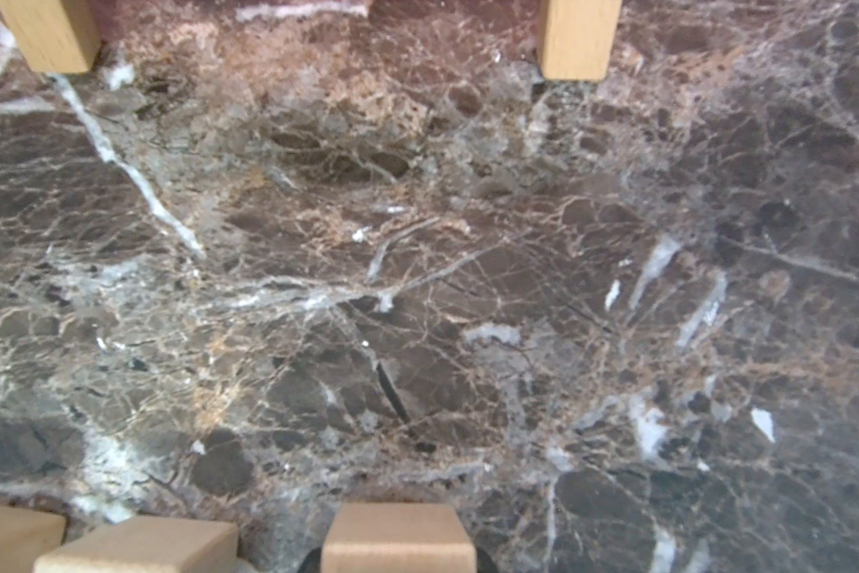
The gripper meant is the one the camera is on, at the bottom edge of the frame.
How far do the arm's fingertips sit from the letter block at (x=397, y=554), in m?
0.023

